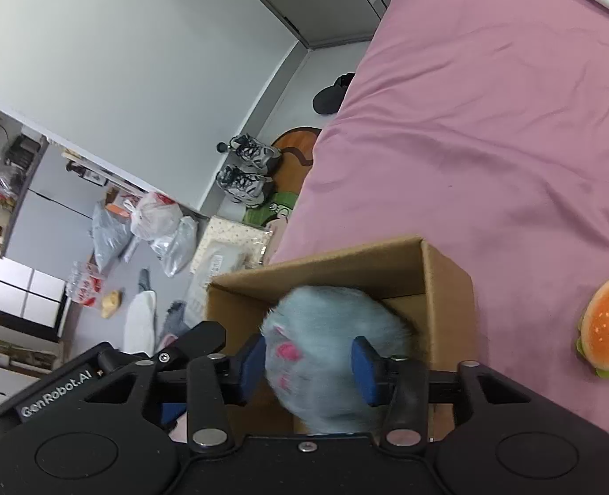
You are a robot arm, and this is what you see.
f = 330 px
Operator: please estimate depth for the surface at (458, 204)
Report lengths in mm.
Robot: About 224 mm
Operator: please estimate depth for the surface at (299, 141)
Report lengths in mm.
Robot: About 1103 mm
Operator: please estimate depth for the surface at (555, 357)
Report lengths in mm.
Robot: About 150 mm
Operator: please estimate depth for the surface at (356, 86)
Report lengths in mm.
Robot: About 346 mm
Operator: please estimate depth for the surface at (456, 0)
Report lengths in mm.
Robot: About 293 mm
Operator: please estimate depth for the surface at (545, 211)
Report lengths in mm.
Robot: About 179 mm
